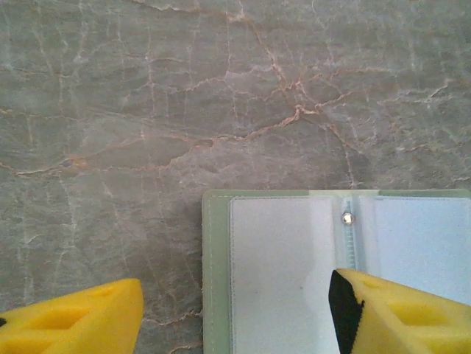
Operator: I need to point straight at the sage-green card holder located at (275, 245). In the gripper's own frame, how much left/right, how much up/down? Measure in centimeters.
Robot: 2.1 to the right, 2.7 down
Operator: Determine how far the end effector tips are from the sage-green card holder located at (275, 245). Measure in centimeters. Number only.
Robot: 6.5
